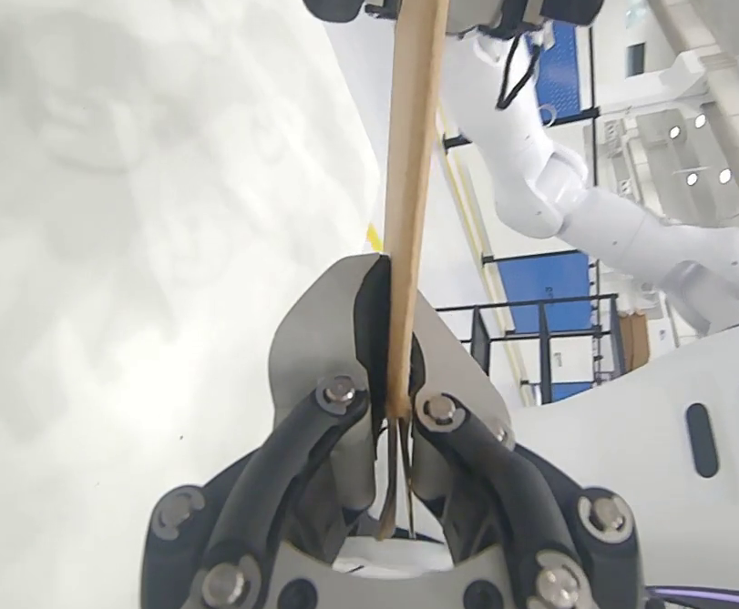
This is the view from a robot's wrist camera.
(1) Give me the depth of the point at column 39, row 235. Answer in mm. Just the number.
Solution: 258
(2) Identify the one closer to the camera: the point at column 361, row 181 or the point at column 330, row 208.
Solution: point at column 330, row 208
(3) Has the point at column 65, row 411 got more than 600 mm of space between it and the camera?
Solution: Nope
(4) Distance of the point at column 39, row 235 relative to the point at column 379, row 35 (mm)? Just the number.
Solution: 2760
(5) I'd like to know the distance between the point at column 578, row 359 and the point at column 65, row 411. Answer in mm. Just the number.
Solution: 4325
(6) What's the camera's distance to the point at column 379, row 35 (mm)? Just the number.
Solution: 2521
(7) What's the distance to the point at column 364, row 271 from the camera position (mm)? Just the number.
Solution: 122
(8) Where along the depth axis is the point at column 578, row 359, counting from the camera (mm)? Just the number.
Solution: 3993
